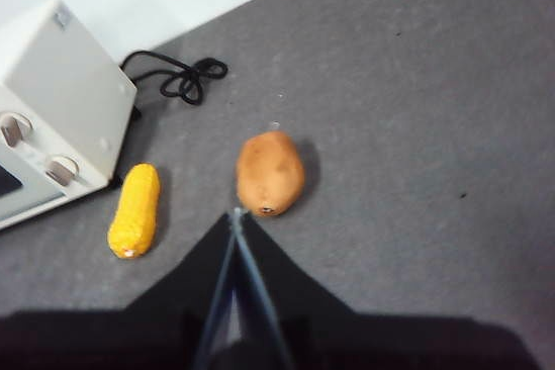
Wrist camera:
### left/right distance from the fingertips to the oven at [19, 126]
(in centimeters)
It comes to 23.8 cm left.

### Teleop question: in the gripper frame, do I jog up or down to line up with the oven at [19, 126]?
To aim directly at the oven at [19, 126], the end effector must shift, in its own frame, down.

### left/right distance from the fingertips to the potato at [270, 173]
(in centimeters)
It comes to 2.8 cm right.

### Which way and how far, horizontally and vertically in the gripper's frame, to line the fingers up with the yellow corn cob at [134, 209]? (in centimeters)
Move the gripper 11.1 cm left and 17.9 cm down.

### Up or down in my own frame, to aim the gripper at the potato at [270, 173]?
To aim directly at the potato at [270, 173], the end effector must shift, in its own frame, down.

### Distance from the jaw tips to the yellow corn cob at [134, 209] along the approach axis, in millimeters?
311 mm in the pointing direction.

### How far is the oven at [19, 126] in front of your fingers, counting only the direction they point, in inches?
13.9 in from the fingertips.

